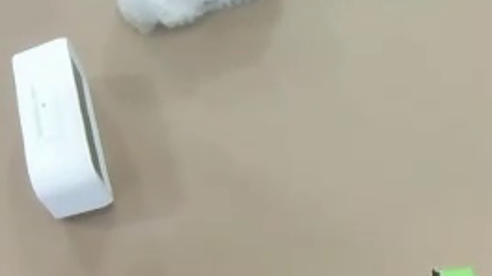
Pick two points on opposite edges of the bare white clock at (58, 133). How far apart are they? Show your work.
Physical span ≈ 14.1 cm
Edges: (38, 45), (77, 216)
Span in pixels = √((77 − 38)² + (216 − 45)²) = 175 px
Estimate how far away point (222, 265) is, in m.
0.51
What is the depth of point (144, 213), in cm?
53.1
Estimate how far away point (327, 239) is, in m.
0.51
